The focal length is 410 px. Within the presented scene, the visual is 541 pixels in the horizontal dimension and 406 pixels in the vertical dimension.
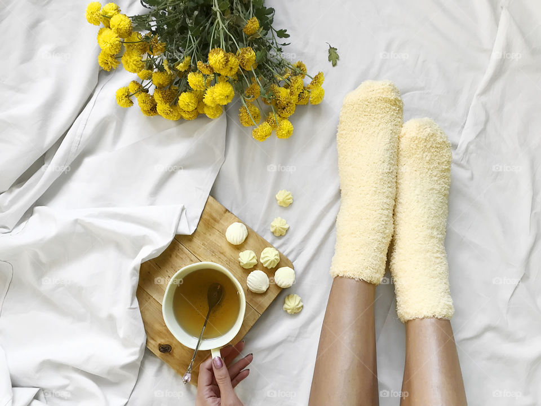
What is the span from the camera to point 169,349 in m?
0.79

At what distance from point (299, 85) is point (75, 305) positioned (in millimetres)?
595

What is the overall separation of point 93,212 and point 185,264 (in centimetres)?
20

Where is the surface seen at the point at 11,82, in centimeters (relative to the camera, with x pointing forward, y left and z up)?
(83, 52, 24)

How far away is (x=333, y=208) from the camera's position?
0.85 m

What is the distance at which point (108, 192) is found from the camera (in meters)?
0.83

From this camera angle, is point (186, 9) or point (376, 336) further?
point (376, 336)

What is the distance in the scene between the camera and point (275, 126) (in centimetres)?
78

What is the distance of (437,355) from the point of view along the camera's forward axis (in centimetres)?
71

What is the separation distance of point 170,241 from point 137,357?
0.23m

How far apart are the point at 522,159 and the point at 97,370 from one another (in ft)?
3.08

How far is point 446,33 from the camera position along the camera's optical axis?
871 mm

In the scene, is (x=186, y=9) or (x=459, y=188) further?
(x=459, y=188)

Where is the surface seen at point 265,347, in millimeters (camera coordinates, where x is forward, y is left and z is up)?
(821, 11, -287)

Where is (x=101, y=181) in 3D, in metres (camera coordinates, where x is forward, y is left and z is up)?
(0.83, 0.34, 0.04)

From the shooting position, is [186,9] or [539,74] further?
[539,74]

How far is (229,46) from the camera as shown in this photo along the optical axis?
677 millimetres

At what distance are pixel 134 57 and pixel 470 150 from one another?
672 millimetres

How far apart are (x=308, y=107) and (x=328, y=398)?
21.8 inches

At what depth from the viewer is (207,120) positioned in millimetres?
836

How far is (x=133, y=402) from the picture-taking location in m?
0.81
